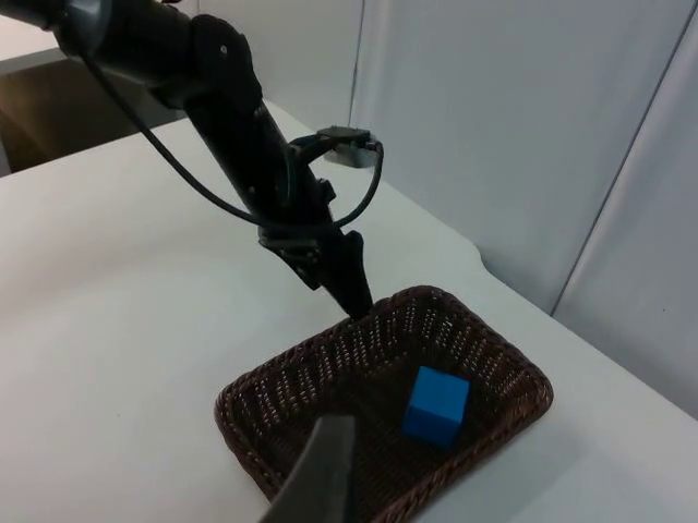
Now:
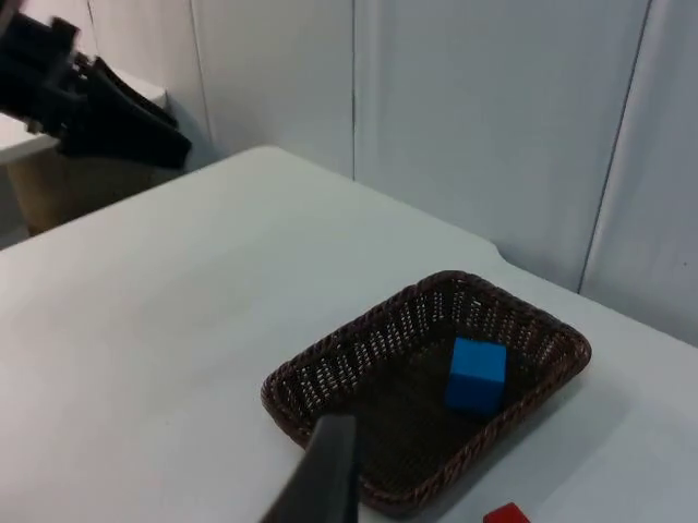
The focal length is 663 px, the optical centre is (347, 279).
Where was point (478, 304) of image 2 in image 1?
[449, 325]
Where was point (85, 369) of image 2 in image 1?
[39, 342]
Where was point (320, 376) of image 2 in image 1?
[279, 388]
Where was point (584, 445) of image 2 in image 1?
[530, 487]
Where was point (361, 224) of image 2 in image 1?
[346, 207]
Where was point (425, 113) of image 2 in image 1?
[428, 104]
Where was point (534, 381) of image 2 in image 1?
[493, 414]
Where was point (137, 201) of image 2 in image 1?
[115, 147]
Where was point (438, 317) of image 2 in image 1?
[408, 331]
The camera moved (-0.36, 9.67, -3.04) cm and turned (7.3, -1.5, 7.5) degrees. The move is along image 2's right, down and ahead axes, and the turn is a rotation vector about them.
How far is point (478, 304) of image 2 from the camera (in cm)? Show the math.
Match in image 1: (449, 325)
Lens distortion: small
Corrected for the turn = (449, 325) rotated by (-7.3, 1.5, -7.5) degrees = (479, 396)
Shift in y = 396 - 304 = 92 px
Pixels from centre = 396 - 279 = 117 px
Depth = (focal length * move down - pixels from centre * move ahead) / shift = (663 * 9.67 - 117 * (-3.04)) / 92 = (6411.21 - (-355.68)) / 92 = 6766.89 / 92 = 73.6 cm
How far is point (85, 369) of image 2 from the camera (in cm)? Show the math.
Match in image 1: (39, 342)
Lens distortion: small
Corrected for the turn = (39, 342) rotated by (-7.3, 1.5, -7.5) degrees = (69, 467)
Shift in y = 467 - 369 = 98 px
Pixels from centre = 467 - 279 = 188 px
Depth = (focal length * move down - pixels from centre * move ahead) / shift = (663 * 9.67 - 188 * (-3.04)) / 98 = (6411.21 - (-571.52)) / 98 = 6982.73 / 98 = 71.3 cm
